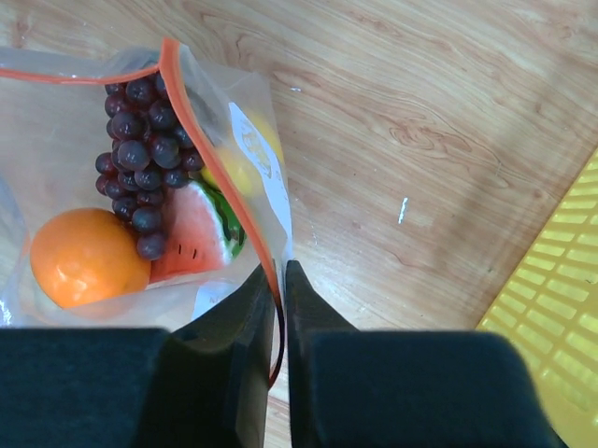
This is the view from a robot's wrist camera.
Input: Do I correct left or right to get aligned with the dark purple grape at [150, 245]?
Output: left
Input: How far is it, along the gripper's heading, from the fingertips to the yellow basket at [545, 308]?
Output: ~4.7 centimetres
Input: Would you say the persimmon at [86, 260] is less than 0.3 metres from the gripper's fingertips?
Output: yes
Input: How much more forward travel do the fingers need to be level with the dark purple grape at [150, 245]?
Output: ~6.5 centimetres
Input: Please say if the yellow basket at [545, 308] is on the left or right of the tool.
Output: right
